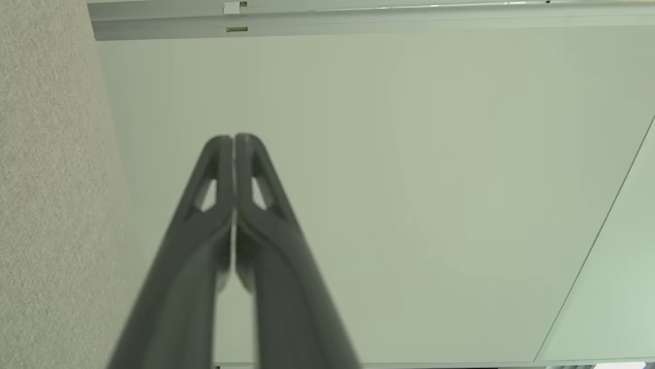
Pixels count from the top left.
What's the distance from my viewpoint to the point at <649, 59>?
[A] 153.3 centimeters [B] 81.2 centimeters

[B]

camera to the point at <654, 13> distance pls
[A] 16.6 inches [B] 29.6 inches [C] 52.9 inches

[B]

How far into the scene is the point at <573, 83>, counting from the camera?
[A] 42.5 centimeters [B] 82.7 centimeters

[B]

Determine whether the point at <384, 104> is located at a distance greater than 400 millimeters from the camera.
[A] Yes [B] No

[A]

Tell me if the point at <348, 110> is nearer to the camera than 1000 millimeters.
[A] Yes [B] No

[A]

